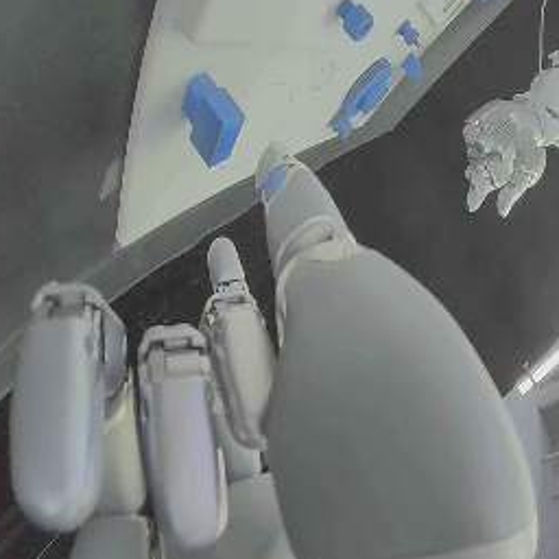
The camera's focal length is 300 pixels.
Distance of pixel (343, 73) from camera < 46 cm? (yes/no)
yes
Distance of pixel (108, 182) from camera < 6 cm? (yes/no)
no
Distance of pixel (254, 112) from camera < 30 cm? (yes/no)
yes
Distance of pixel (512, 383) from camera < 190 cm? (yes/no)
yes
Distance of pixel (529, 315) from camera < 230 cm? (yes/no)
yes
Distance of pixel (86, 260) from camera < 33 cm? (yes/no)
yes
